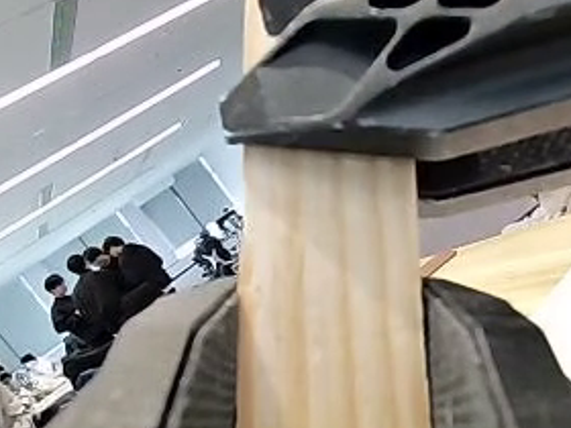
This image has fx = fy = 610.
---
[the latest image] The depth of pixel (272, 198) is 9.5 centimetres.
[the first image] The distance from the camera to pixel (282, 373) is 8.8 centimetres.
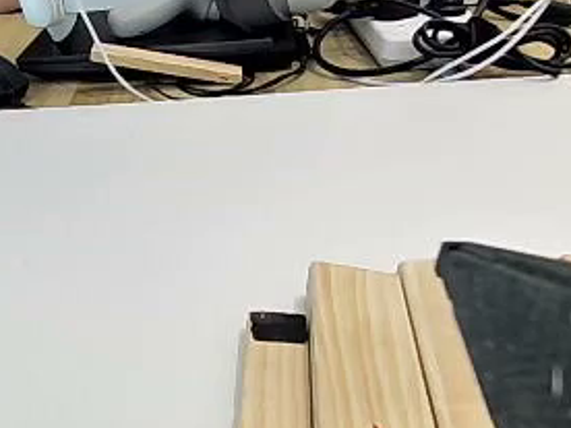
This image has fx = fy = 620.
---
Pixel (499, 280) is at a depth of 8.9 centimetres.
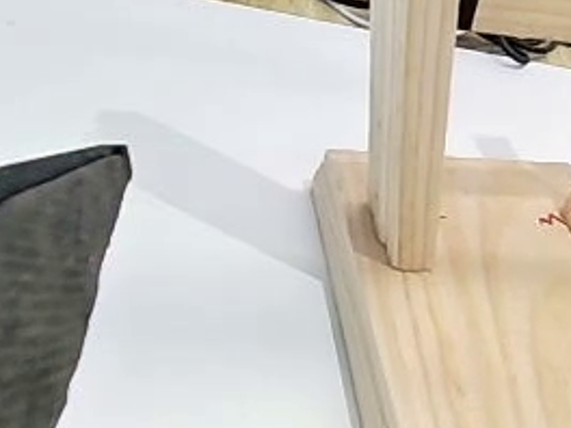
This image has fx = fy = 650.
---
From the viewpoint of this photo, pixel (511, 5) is 19.8 centimetres away.
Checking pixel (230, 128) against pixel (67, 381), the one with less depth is pixel (67, 381).
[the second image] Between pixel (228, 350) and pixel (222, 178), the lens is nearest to pixel (228, 350).
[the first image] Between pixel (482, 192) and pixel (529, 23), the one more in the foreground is pixel (529, 23).
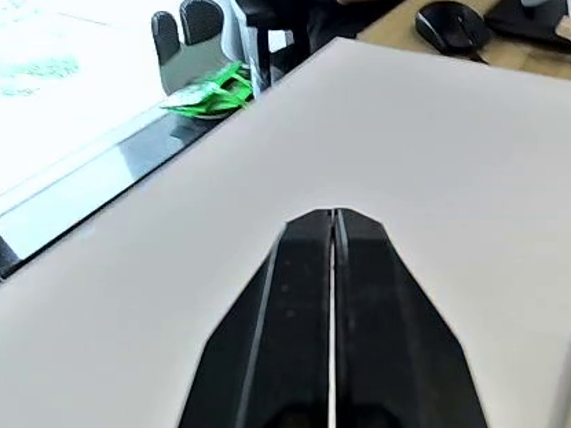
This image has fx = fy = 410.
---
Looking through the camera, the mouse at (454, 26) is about 42.8 centimetres away.
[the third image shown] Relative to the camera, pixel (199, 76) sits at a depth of 35.2 centimetres.
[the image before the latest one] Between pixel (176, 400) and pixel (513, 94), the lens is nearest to pixel (176, 400).
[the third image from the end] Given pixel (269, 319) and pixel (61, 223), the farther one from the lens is pixel (61, 223).
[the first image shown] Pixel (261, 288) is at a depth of 9.1 centimetres.
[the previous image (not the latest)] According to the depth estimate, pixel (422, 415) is 21.0 centimetres from the camera.
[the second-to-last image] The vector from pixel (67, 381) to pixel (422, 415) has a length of 14.6 centimetres.
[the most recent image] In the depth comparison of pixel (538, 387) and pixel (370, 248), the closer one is pixel (370, 248).
